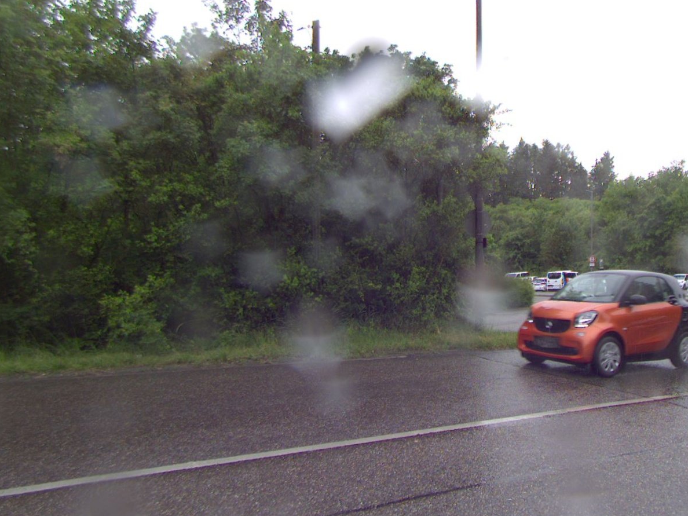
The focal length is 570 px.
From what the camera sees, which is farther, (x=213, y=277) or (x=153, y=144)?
(x=213, y=277)

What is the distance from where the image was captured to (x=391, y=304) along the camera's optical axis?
465 inches

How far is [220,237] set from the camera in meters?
10.5

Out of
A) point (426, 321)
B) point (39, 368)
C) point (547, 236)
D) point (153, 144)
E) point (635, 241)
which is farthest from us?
point (547, 236)

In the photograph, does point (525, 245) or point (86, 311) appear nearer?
point (86, 311)

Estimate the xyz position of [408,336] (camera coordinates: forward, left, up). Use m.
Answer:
(10.81, -1.25, -1.43)

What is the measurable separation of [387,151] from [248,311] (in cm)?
375

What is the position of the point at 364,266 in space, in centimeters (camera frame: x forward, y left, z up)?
(1137, -43, -16)

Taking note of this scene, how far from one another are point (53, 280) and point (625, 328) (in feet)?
28.7

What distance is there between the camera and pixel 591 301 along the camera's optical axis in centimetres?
863

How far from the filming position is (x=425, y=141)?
1048 cm

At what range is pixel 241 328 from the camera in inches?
410

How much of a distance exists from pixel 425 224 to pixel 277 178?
2.94m

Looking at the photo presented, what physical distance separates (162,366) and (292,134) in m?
4.86

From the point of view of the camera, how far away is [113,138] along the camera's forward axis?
36.6ft

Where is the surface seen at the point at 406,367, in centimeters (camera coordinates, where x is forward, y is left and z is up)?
(1140, -128, -212)

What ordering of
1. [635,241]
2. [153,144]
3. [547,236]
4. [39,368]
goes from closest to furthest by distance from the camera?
[39,368] → [153,144] → [635,241] → [547,236]

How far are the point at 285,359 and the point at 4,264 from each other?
4632mm

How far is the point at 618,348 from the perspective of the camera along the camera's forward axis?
7917mm

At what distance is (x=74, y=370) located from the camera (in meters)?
8.03

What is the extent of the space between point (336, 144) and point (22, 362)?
325 inches

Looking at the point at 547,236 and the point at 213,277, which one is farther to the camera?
the point at 547,236

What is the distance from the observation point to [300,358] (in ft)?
30.9
